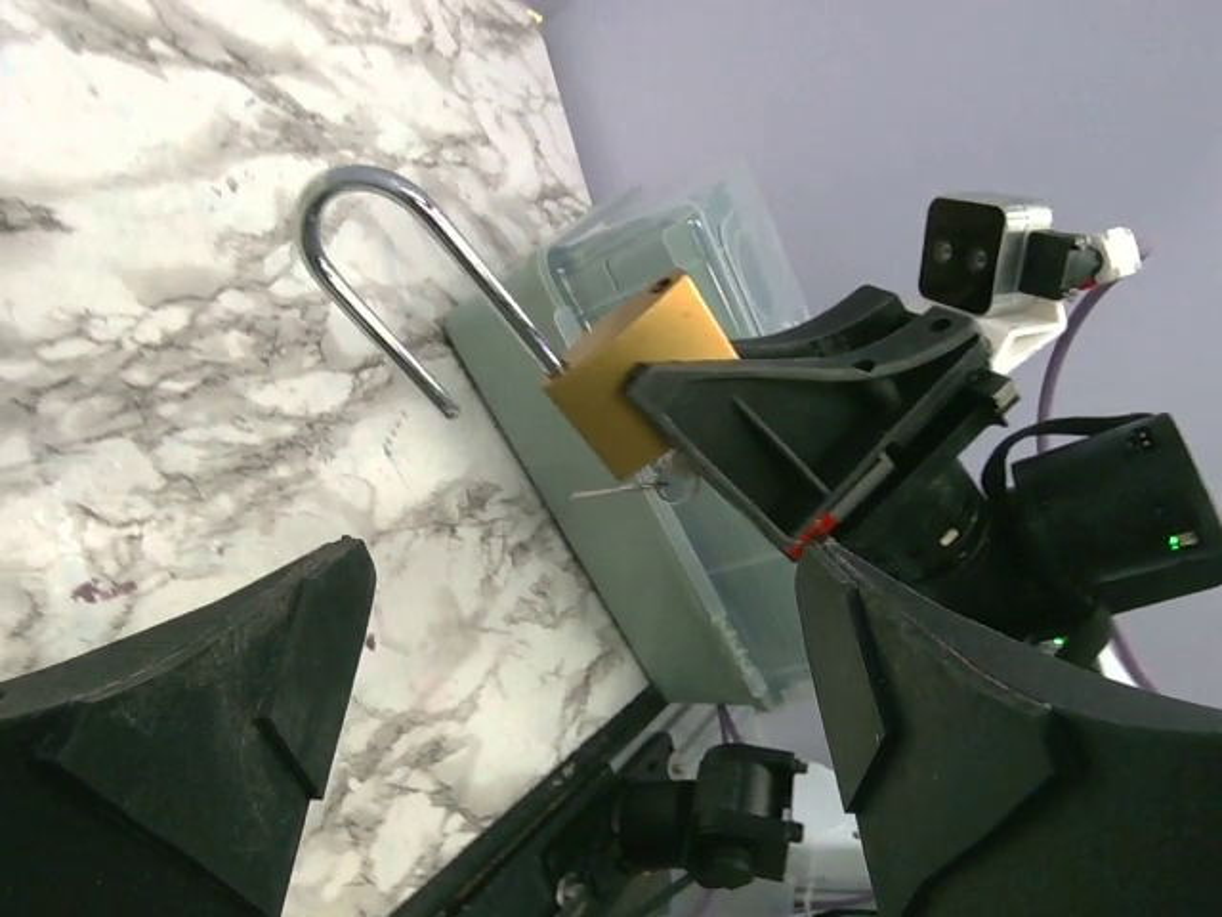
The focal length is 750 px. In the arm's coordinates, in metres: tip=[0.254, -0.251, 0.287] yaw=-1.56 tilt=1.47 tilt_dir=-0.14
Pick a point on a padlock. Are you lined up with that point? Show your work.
Padlock: at (663, 325)
Where the gripper would land, going straight down: left of the picture
Gap right in the picture ~ 0.044 m
Gap up in the picture ~ 0.095 m
Picture right, in the arm's axes = (cos(yaw), sin(yaw)) = (cos(-1.56), sin(-1.56)) = (0.011, -1.000)
Picture up, in the arm's axes = (-sin(yaw), cos(yaw)) = (1.000, 0.011)
Move = gap right * picture right + gap up * picture up = 0.044 * (0.011, -1.000) + 0.095 * (1.000, 0.011) = (0.095, -0.043) m
New position = tip + move = (0.254, -0.251) + (0.095, -0.043) = (0.349, -0.294) m
Distance to move = sqrt(0.095**2 + (-0.043)**2) = 0.104 m
Lined up (within 0.02 m)? 0.104 >= 0.02, so no
